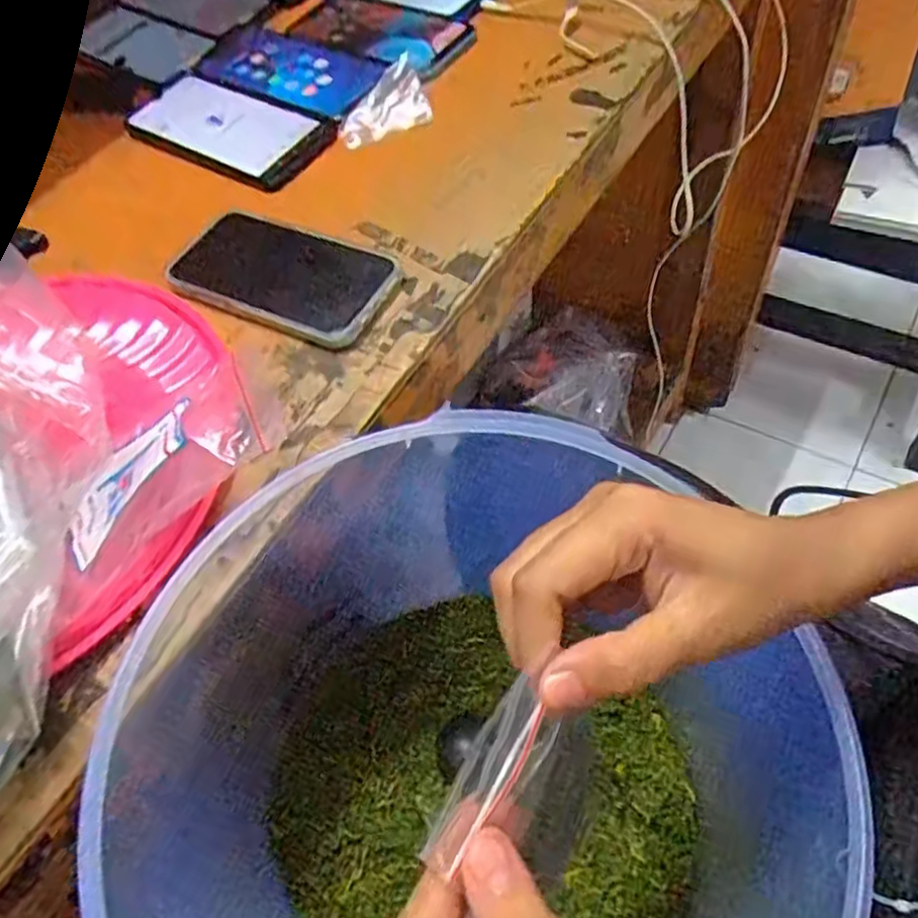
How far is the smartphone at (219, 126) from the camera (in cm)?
54.6
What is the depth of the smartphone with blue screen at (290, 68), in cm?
57.7
